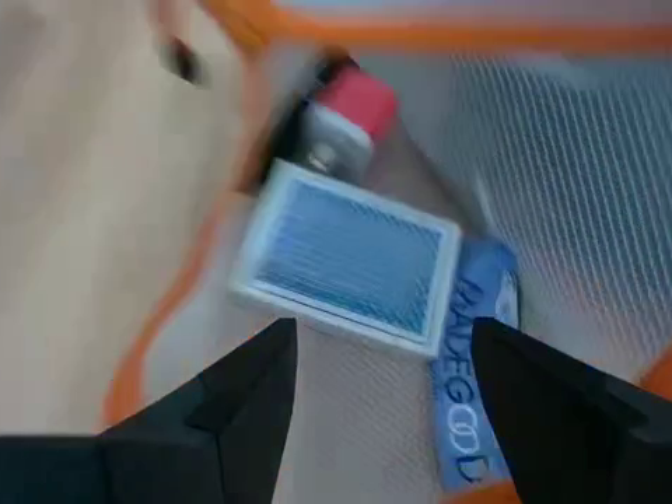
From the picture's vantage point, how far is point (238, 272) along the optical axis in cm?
20.9

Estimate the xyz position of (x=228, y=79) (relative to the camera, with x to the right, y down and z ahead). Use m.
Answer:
(-0.059, -0.095, 0.249)

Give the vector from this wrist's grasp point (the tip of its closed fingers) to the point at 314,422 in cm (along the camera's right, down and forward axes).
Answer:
(-2.0, 5.3, 8.2)

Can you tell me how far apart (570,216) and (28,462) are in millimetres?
249

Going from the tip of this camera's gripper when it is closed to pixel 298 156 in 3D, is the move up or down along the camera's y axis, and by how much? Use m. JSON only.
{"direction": "up", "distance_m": 0.068}

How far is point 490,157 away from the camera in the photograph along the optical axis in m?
0.244

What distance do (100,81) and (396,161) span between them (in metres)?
0.160

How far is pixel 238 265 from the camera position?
21.1 cm

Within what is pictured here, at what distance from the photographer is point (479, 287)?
0.222 m

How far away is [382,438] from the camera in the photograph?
0.637 feet

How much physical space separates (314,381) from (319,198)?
0.290ft

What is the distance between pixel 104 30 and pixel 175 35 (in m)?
0.037

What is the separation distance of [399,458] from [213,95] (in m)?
0.202

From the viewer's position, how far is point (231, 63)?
0.833 ft

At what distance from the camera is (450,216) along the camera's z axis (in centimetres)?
24.3

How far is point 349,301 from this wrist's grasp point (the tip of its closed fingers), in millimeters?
101

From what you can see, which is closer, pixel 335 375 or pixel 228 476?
pixel 228 476

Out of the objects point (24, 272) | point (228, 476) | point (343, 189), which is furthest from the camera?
point (343, 189)

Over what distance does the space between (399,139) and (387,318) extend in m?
0.107

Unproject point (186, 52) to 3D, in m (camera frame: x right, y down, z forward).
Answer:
(-0.082, -0.110, 0.251)

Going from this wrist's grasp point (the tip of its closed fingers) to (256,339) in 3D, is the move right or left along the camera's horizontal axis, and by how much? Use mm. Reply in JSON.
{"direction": "left", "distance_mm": 27}

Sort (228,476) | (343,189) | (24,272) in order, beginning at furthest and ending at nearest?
(343,189)
(24,272)
(228,476)

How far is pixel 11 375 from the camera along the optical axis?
175 millimetres

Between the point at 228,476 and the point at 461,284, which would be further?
the point at 461,284

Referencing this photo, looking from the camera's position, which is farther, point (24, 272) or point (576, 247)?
point (576, 247)

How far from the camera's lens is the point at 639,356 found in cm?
22.2

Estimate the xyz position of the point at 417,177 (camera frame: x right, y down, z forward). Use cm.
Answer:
(4.5, -4.1, 24.9)
